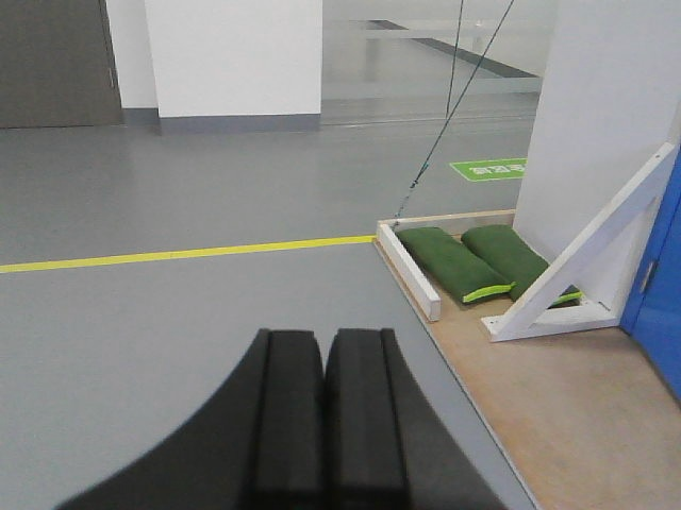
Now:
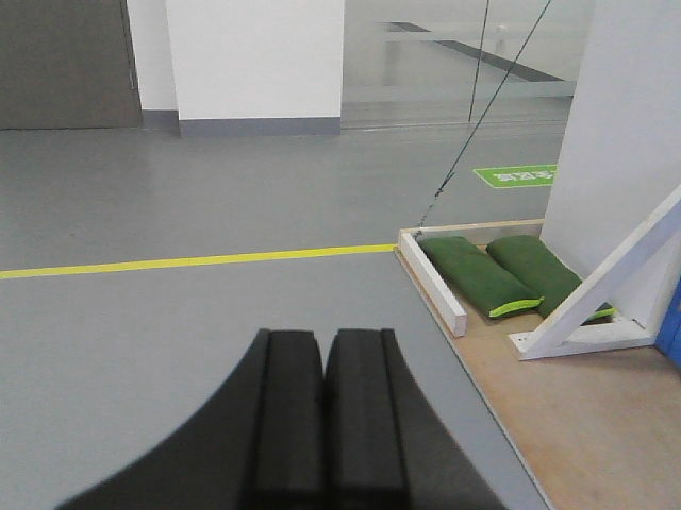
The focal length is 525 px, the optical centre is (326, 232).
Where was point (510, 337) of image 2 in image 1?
[482, 320]
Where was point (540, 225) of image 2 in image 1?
[512, 215]
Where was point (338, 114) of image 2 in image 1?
[318, 110]
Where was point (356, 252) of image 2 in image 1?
[336, 243]
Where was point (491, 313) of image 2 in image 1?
[464, 299]
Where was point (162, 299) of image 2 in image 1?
[145, 291]
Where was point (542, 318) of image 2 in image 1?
[512, 301]
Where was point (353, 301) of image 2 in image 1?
[333, 290]
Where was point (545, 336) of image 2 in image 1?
[515, 318]
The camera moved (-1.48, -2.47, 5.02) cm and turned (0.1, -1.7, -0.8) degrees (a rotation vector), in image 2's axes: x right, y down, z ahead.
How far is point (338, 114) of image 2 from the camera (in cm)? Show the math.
Match in image 1: (318, 110)
Lens distortion: small
With the camera's turn undone = (318, 110) rotated by (-0.1, 1.7, 0.8) degrees = (335, 111)
Disparity in x = 335 - 338 = -3 px, too small to triangulate
Depth ≈ 317.1 cm
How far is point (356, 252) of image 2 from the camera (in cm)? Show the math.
Match in image 1: (336, 243)
Lens distortion: small
With the camera's turn undone = (336, 243) rotated by (-0.1, 1.7, 0.8) degrees = (351, 244)
Disparity in y = 244 - 252 = -8 px, too small to triangulate
Depth ≈ 192.3 cm
